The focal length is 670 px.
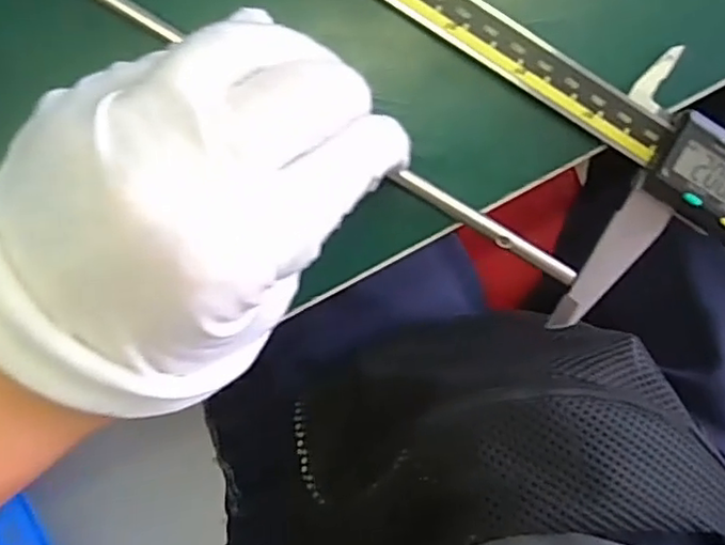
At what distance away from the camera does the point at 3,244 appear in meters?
0.165

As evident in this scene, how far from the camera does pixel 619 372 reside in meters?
0.340

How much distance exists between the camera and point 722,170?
0.643ft

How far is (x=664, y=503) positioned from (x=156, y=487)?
0.869 m

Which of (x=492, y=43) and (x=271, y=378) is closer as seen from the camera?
(x=492, y=43)

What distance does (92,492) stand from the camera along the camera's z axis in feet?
3.337

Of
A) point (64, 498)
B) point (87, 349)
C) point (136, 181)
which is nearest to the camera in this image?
point (136, 181)

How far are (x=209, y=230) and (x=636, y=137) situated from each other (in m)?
0.134

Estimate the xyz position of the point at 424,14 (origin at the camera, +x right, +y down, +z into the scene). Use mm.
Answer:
(19, -80, 196)

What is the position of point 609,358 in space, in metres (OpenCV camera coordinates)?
(0.130, 0.044, 0.349)

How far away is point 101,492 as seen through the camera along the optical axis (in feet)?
3.360

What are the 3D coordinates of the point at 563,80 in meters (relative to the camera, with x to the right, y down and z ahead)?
(0.063, -0.060, 0.198)

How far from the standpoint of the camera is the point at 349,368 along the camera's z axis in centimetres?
37.7

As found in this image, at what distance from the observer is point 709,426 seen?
0.407m

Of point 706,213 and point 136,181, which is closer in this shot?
point 136,181

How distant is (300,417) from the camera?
37.6cm

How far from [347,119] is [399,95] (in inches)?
1.45

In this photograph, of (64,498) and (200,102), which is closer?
(200,102)

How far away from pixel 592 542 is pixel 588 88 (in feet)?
0.702

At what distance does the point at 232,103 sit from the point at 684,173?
0.137 meters

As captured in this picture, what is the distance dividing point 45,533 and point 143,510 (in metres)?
0.125

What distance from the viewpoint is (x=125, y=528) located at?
104.0 cm

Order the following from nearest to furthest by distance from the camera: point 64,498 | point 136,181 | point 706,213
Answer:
point 136,181 < point 706,213 < point 64,498
